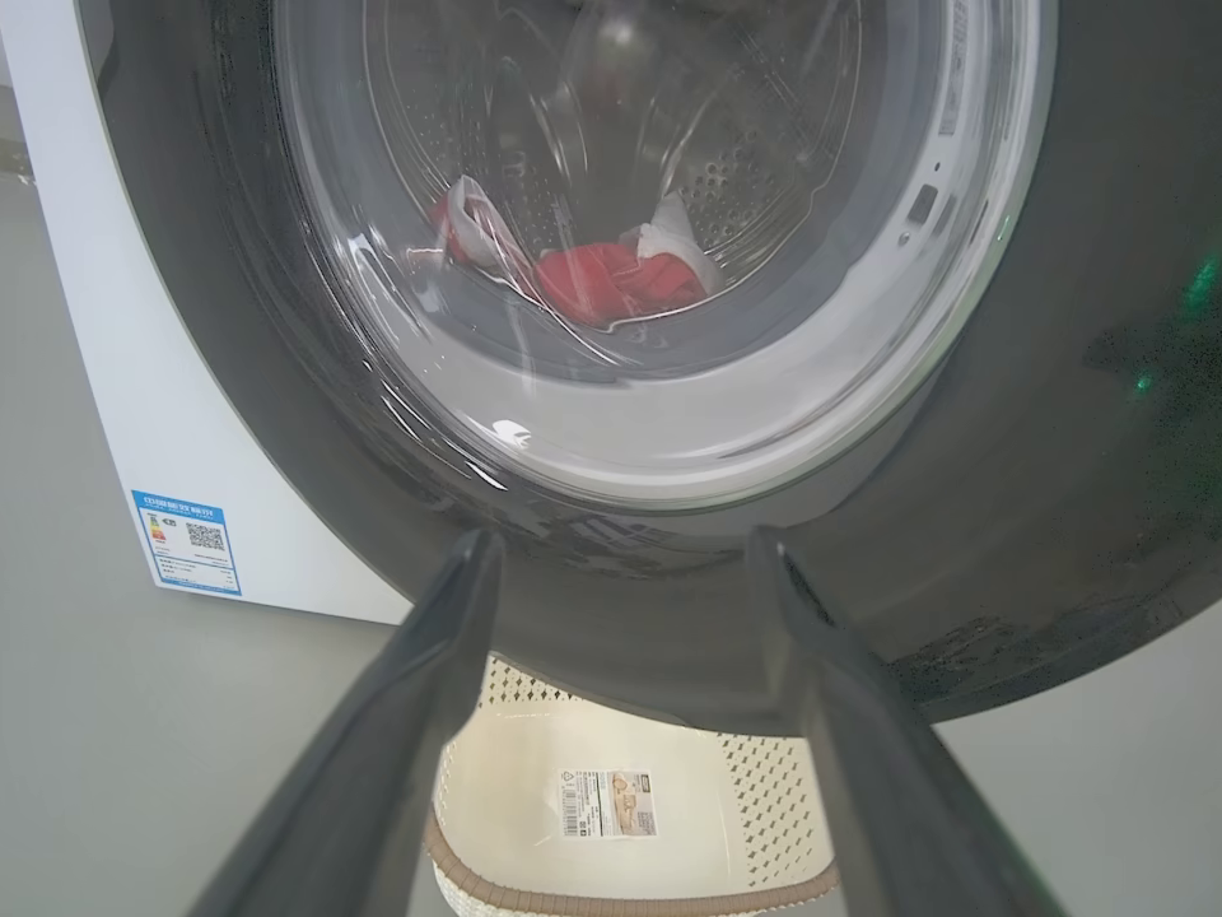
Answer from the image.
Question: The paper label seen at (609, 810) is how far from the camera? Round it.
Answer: around 51 cm

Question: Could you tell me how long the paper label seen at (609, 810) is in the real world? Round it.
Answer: around 8 cm

